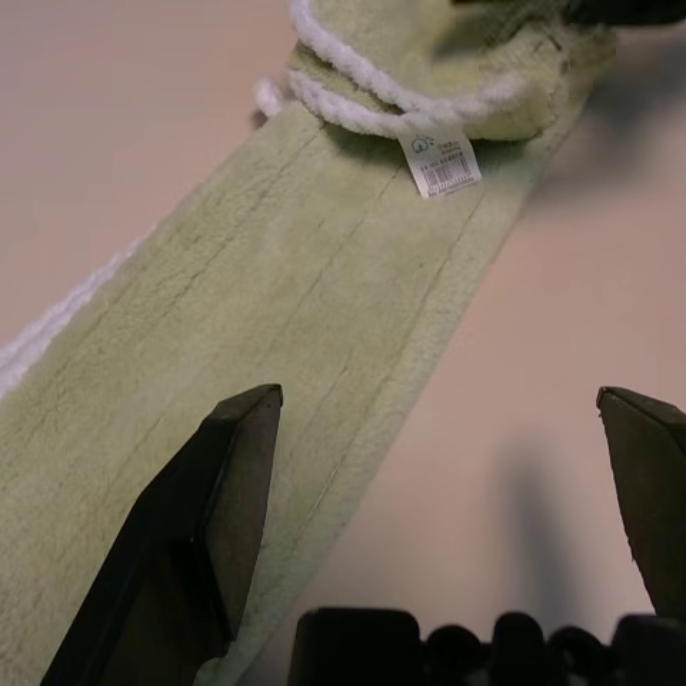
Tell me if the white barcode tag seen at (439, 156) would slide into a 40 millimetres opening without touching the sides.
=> yes
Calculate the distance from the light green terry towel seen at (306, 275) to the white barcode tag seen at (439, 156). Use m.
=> 0.073
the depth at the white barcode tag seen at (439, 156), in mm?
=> 214
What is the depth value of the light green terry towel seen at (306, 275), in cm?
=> 18.6
